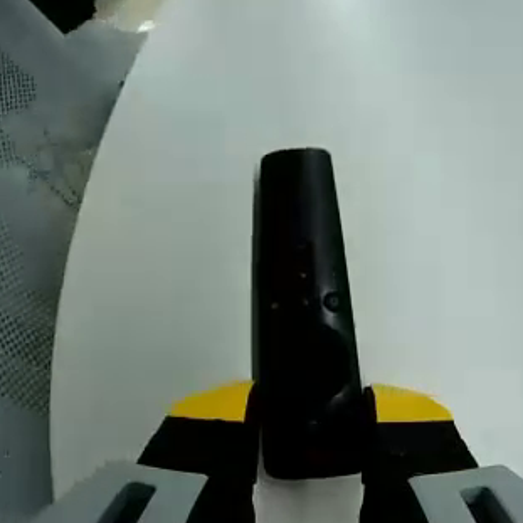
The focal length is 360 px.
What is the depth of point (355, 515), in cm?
9.9
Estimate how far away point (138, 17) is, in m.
2.214
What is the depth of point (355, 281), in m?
0.158
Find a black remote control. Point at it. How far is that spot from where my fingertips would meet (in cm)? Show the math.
Where the fingertips would meet: pixel (336, 357), depth ≈ 12.8 cm
Black remote control: pixel (303, 320), depth ≈ 12.5 cm
Ahead = object depth − fingertip depth = 12.5 − 12.8 = -0.3 cm
Right of the fingertips ≈ -1.2 cm
Down from the fingertips ≈ -1.6 cm
Total distance = √(ahead² + right² + down²) = √((-0.3)² + (-1.2)² + (-1.6)²) = 2.0 cm
